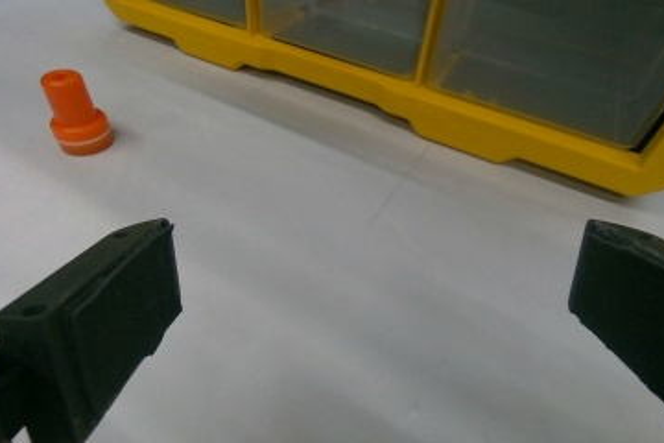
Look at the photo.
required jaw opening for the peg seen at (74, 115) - 2.4 cm
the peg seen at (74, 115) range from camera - 19.5 cm
